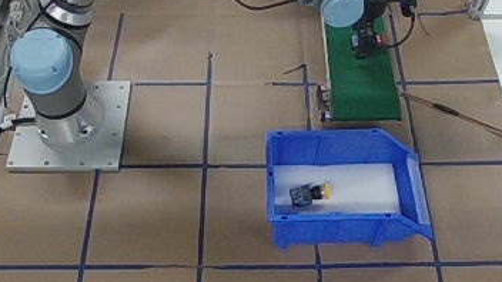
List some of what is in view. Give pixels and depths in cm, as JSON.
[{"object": "yellow mushroom push button", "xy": [301, 195], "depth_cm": 108.1}, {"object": "red black wire pair", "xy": [442, 108], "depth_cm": 125.1}]
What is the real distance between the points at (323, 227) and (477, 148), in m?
0.44
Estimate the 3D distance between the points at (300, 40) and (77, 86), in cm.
58.3
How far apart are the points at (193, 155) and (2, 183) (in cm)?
42.3
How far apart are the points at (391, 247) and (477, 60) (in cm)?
58.3
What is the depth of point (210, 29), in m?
1.39
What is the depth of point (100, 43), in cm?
136.8
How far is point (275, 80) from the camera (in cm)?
130.4
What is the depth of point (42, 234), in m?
1.10
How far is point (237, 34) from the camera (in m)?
1.38
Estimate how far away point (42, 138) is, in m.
1.19
